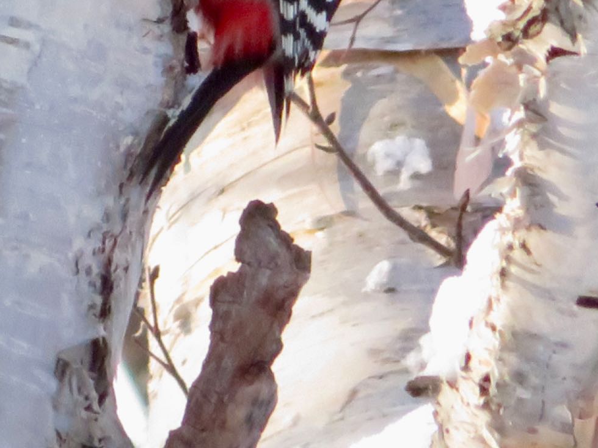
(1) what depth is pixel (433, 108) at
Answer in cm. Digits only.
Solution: 98.5
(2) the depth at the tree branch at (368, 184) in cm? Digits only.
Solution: 93.3
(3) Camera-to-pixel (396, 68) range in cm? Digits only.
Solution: 101.9
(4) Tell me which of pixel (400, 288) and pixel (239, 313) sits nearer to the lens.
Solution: pixel (239, 313)
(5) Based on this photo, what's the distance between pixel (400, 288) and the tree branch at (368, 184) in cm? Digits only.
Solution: 4.6
